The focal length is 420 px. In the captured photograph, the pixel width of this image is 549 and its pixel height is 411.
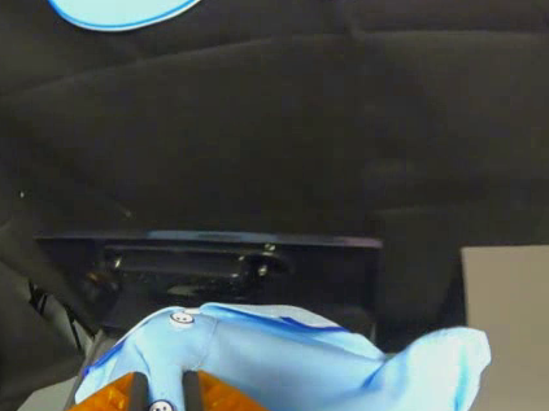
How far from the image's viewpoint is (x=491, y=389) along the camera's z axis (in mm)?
225

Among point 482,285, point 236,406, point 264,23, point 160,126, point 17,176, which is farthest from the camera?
point 17,176

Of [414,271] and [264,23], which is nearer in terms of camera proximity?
[264,23]

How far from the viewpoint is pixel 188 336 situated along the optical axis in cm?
15.8

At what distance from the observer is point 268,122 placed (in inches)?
27.79

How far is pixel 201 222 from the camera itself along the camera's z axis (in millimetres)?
884

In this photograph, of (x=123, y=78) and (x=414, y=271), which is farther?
(x=414, y=271)

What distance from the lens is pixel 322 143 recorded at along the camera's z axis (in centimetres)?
72.9

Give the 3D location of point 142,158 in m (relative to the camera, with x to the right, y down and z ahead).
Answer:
(-0.248, -0.103, 0.774)

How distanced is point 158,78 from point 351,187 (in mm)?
408

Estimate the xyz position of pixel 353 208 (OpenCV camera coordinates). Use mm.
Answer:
(157, 6, 825)

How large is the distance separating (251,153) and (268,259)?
1.302ft

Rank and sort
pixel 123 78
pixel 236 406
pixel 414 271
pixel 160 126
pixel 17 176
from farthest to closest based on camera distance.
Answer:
pixel 414 271 > pixel 17 176 > pixel 160 126 > pixel 123 78 > pixel 236 406

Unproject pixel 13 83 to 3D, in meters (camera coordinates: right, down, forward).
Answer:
(-0.467, -0.266, 0.647)

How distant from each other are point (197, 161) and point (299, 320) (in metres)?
0.637

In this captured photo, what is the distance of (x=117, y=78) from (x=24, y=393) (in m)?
1.122

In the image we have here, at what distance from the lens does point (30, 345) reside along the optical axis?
1084 mm

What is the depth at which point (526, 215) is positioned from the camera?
793mm

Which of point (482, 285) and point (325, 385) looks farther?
point (482, 285)

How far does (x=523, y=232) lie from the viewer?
2.715ft

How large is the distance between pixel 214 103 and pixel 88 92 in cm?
22.5

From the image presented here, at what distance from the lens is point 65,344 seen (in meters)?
1.144

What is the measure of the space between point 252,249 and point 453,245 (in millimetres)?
643
